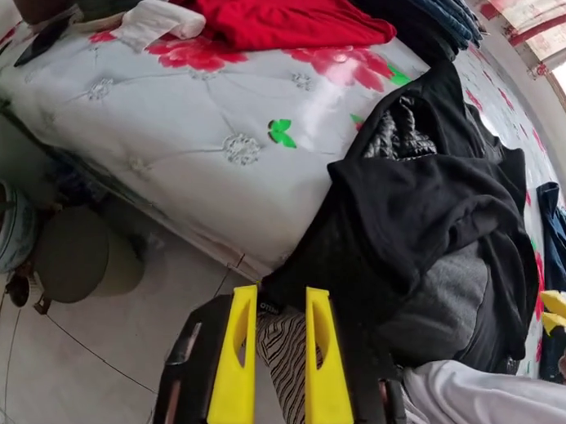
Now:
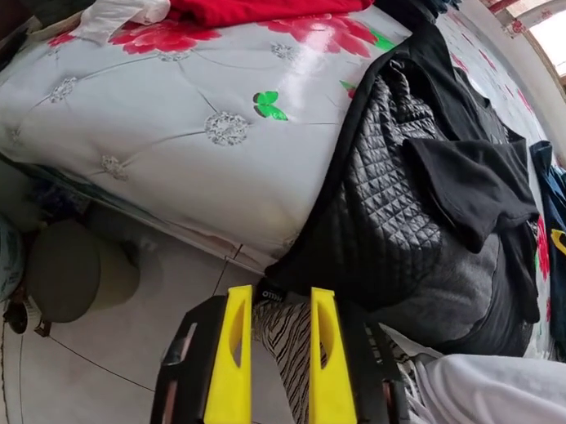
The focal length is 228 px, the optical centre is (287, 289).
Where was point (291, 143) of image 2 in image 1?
[297, 168]
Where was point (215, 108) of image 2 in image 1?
[233, 129]
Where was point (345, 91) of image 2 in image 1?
[353, 124]
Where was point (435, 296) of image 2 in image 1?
[416, 322]
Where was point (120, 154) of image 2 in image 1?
[145, 158]
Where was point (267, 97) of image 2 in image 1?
[280, 125]
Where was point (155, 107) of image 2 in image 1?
[182, 120]
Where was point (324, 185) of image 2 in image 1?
[321, 208]
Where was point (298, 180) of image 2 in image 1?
[299, 202]
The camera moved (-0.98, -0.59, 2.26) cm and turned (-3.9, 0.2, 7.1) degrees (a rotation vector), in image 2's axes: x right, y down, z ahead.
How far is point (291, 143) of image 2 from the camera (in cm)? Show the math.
Match in image 1: (297, 168)
Lens distortion: too large to triangulate
Depth ≈ 16.6 cm
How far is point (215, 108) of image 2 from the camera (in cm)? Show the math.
Match in image 1: (233, 129)
Lens distortion: too large to triangulate
Depth ≈ 14.8 cm
